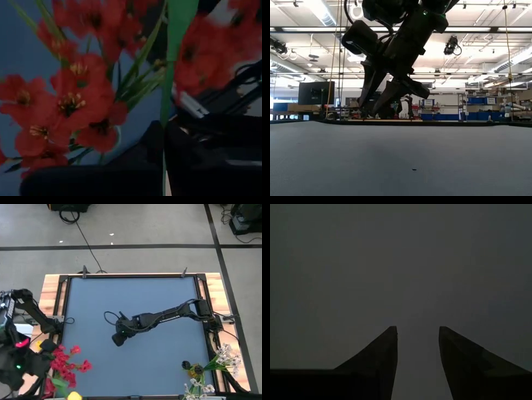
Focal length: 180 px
In this picture, how far from the camera is pixel (x=22, y=17)?
Options: 0.389 m | 0.599 m
0.389 m
Which is the far one, pixel (x=25, y=23) or pixel (x=37, y=176)?
Options: pixel (x=37, y=176) | pixel (x=25, y=23)
pixel (x=25, y=23)
I'd like to know the distance between pixel (x=25, y=23) and pixel (x=134, y=115).
Options: 0.300 m | 0.630 m
0.300 m
please estimate depth for pixel (x=6, y=42)
Options: 1.456 m | 2.835 m | 0.384 m | 0.748 m
0.384 m
What is the distance between the camera and pixel (x=134, y=115)?
Options: 0.643 m | 0.399 m
0.399 m
